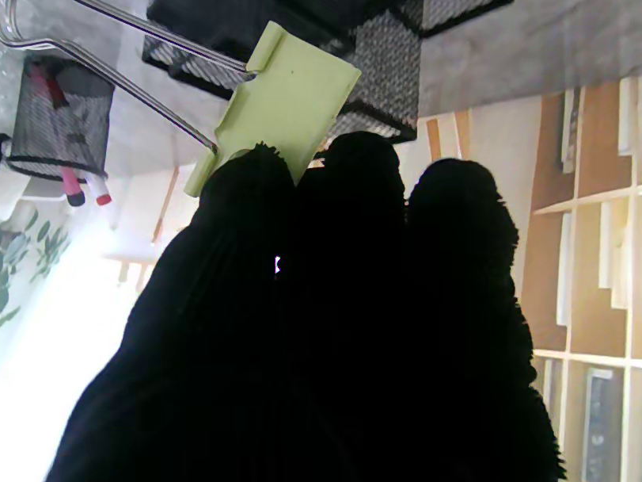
Which sits further from the lens, the point at x=13, y=148 or the pale green binder clip @ x=281, y=109?
=> the point at x=13, y=148
What is the depth value of the point at x=56, y=402? Report lengths in m.
=> 0.772 m
The pale green binder clip @ x=281, y=109 to the point at x=48, y=200, how far? Report lengths in m.
=> 1.122 m
Is the point at x=107, y=268 nearer the camera than the point at x=622, y=331 is?
=> no
